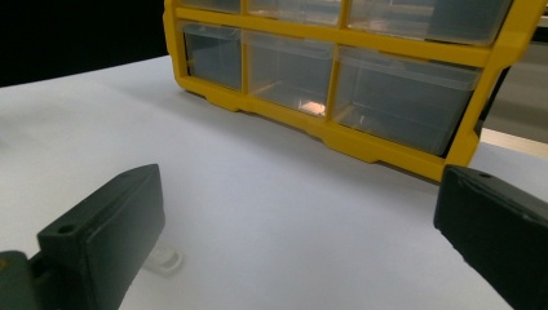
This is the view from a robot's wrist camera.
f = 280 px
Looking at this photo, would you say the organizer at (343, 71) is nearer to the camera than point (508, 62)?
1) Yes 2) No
2
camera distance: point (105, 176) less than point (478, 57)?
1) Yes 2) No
2
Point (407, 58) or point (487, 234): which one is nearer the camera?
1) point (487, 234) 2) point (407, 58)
1
